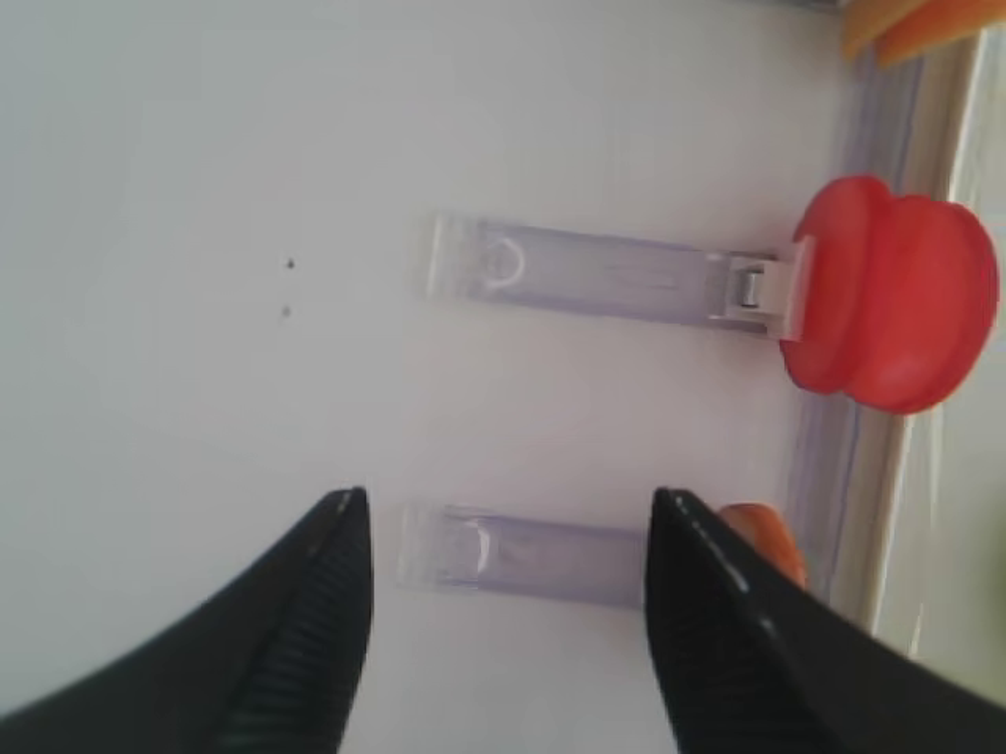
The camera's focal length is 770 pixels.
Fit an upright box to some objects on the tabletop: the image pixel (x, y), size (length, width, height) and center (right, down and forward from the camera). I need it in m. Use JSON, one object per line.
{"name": "clear plastic strip", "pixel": [758, 292], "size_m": [0.141, 0.036, 0.056], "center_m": [0.040, -0.041, 0.302]}

